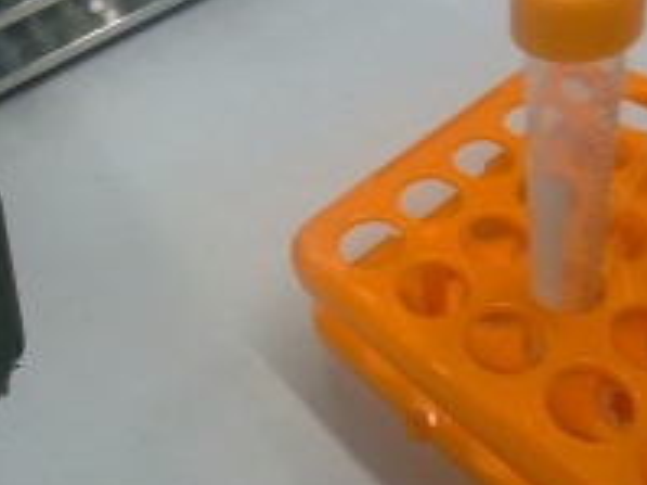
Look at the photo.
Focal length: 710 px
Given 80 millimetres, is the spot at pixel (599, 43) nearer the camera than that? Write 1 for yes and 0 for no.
0

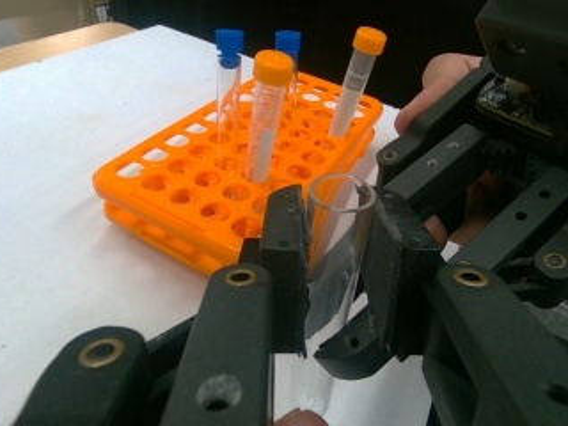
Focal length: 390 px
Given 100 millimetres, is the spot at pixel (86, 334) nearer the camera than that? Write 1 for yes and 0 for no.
1

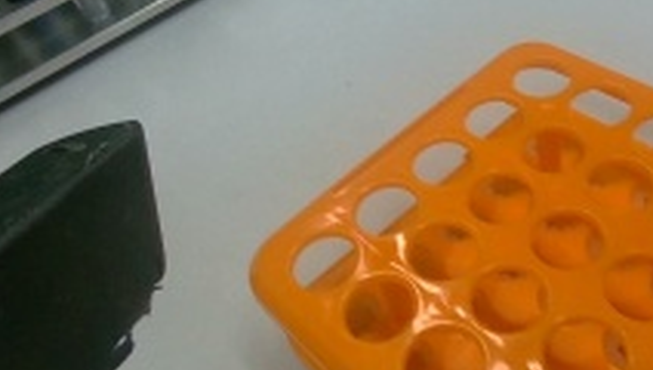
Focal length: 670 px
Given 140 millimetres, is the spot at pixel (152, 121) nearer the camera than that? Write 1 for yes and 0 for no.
0

